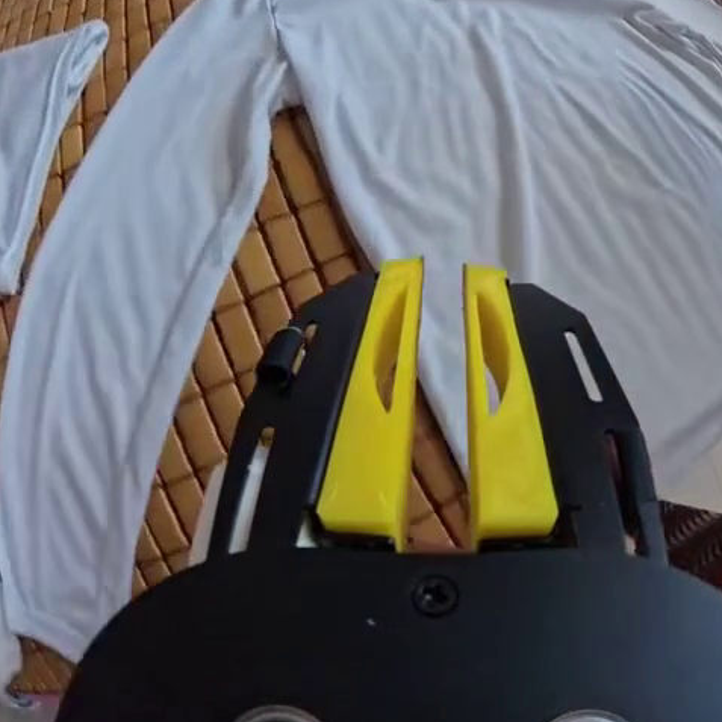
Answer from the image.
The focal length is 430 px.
What's the camera depth reading for pixel (344, 433)? A rough figure will do. 80 mm
Estimate the camera's range to pixel (180, 61). A rough figure will do. 279 mm
Is pixel (644, 46) more in the foreground than pixel (256, 473)? Return a boolean. false
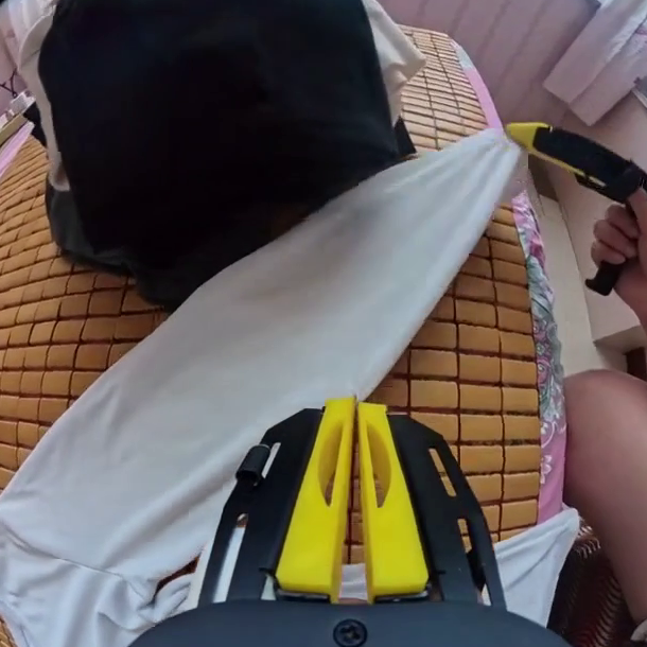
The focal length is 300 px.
What's the camera depth reading for pixel (439, 190)? A rough figure will do. 247 mm
Estimate the camera's range to pixel (407, 392). A rough figure will do. 206 mm
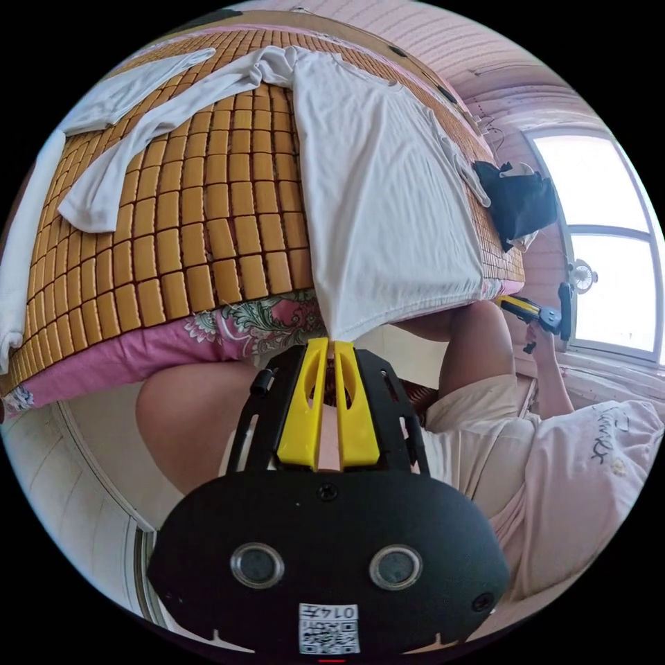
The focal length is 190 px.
What's the camera depth reading for pixel (375, 236)? A rough figure will do. 224 mm
Estimate the camera's range to pixel (189, 378). A rough figure will do. 153 mm
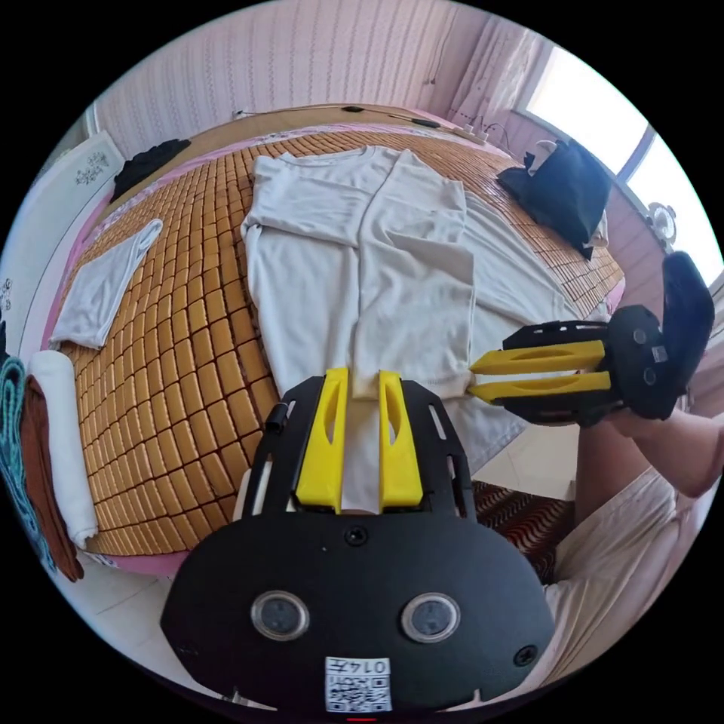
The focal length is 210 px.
What's the camera depth reading for pixel (473, 375)? A rough figure will do. 190 mm
Estimate the camera's range to pixel (472, 266). A rough figure will do. 239 mm
